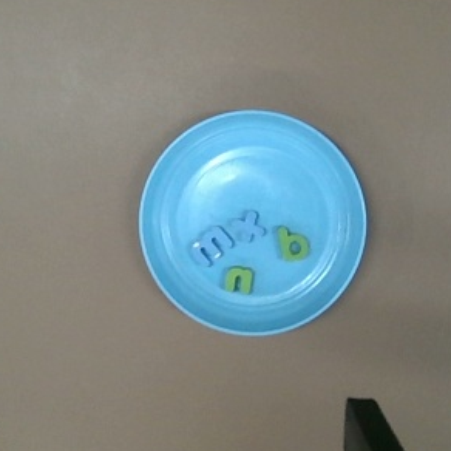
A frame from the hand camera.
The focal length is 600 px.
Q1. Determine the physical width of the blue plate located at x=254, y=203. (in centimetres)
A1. Maybe 20.0 cm.

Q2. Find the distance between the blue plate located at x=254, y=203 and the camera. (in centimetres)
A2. 54.5 cm or so.

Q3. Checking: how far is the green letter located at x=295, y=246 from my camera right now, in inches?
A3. Close to 21.4 in.

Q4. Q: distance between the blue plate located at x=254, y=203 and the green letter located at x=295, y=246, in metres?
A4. 0.054 m

